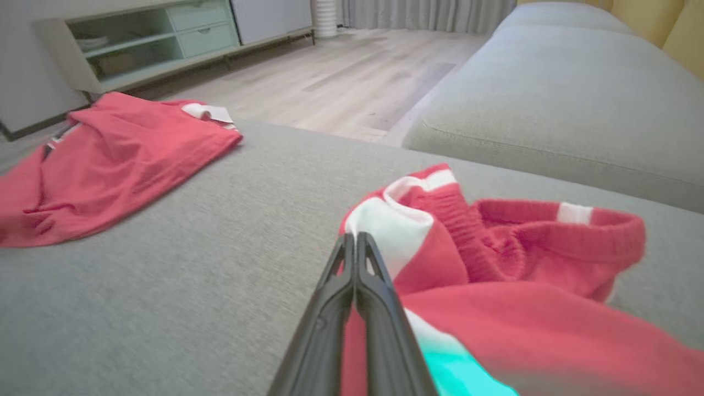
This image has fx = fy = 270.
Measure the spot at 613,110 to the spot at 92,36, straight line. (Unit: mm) That's roughly 2264 mm.
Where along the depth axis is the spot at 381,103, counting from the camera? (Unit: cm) Maybe 142.5 cm.
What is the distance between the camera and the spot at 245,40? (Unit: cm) It's about 199.1 cm away.
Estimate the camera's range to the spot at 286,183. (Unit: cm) The depth is 25.8 cm.
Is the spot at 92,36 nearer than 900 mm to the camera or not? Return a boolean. False
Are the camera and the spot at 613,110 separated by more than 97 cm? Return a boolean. False
